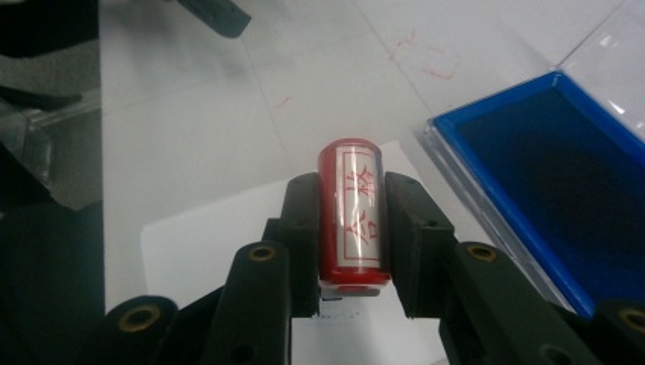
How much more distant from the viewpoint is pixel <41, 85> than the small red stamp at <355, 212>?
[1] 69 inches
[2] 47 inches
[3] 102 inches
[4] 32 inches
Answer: [2] 47 inches
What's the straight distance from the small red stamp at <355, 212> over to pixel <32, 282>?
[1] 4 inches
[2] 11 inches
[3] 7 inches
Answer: [2] 11 inches
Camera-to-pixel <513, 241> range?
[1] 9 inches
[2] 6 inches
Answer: [2] 6 inches
